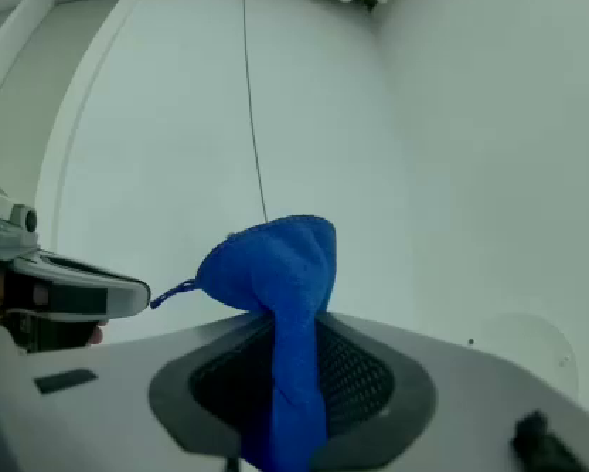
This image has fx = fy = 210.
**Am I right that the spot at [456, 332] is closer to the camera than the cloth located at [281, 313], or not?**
No.

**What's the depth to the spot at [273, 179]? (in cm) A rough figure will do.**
73 cm.

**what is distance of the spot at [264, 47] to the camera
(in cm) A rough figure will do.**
72 cm.

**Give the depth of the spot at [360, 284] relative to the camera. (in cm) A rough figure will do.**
87 cm.

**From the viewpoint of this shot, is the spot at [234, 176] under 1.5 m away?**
Yes.

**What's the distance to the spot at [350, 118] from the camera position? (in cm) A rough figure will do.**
87 cm.

